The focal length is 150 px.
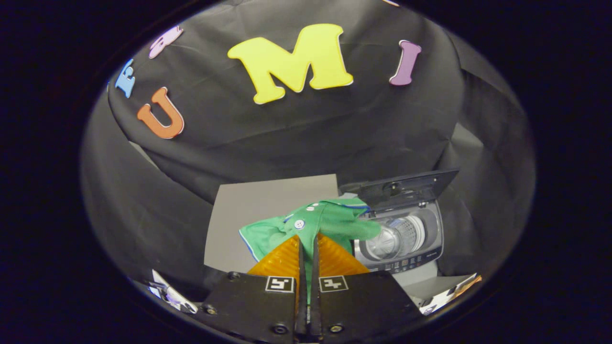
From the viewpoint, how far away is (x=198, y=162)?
2.383 ft

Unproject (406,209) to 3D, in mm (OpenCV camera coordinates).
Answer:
(416, 177, 558)

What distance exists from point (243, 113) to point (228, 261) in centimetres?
59.0

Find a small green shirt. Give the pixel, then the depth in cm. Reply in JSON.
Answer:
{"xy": [330, 222], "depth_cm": 13.9}

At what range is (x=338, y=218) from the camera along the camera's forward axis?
0.14 meters

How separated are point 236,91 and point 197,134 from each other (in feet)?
1.10

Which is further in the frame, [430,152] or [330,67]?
[430,152]

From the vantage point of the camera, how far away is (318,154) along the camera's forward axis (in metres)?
0.82

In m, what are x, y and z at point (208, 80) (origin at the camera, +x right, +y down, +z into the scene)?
(-0.373, -0.394, 0.357)

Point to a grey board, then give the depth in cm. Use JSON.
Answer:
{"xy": [253, 210], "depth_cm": 37.0}

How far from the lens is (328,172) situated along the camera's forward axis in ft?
3.27

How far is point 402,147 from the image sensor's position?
77.5cm

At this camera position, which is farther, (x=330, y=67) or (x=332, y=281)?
(x=330, y=67)

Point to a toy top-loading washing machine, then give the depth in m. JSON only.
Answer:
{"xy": [406, 239], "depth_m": 0.514}

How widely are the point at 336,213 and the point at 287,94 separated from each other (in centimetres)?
51.2

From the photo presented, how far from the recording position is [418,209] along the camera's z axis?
536 millimetres

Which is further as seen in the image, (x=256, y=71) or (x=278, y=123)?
(x=278, y=123)

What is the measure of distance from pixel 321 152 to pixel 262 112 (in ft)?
1.29

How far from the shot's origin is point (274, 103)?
20.19 inches

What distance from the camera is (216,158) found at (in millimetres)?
745
